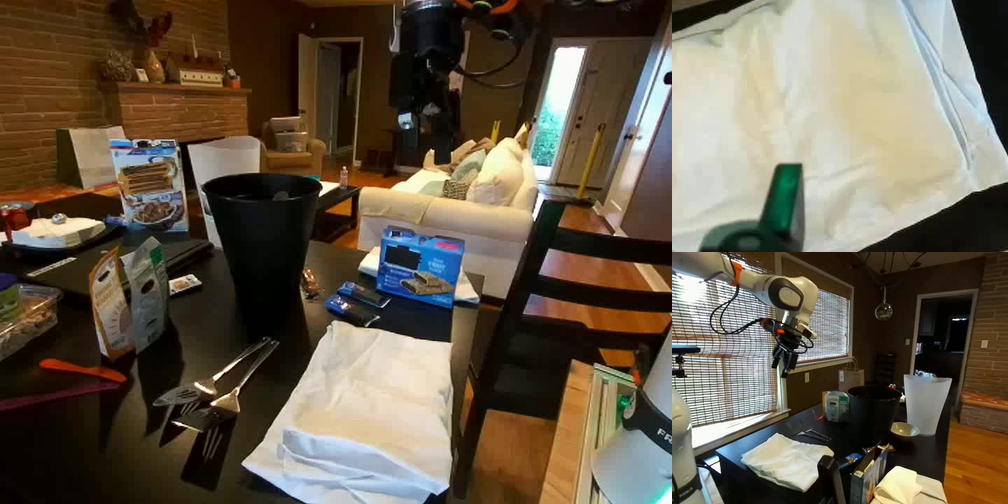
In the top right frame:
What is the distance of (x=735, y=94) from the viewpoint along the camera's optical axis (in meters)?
0.528

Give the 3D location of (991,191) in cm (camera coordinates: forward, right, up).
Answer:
(61.8, 16.0, -6.9)

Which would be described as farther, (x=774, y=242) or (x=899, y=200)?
(x=899, y=200)

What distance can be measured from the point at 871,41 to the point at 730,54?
128mm

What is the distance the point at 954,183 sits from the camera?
0.575m

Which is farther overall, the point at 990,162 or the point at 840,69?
the point at 990,162

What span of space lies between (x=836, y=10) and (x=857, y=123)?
0.107m

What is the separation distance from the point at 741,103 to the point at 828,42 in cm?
9.7

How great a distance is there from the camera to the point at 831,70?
21.37 inches

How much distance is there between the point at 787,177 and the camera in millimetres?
147

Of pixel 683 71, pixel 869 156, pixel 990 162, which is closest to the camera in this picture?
pixel 683 71

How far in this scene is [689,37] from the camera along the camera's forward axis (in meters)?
0.515

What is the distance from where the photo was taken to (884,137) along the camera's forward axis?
556 mm

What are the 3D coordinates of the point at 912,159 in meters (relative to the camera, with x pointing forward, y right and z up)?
(0.561, 0.069, -0.032)

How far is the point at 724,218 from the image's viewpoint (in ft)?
1.760

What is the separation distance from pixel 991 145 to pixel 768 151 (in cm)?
22.5

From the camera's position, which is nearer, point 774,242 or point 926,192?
point 774,242

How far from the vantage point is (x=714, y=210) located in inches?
21.07

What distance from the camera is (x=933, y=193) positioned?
0.570 metres

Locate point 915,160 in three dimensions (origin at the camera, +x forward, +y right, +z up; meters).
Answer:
(0.561, 0.073, -0.033)

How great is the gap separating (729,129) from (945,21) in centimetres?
23.3

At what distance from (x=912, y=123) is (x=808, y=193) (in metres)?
0.118

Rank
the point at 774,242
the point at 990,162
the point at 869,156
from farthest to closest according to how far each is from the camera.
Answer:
the point at 990,162 → the point at 869,156 → the point at 774,242
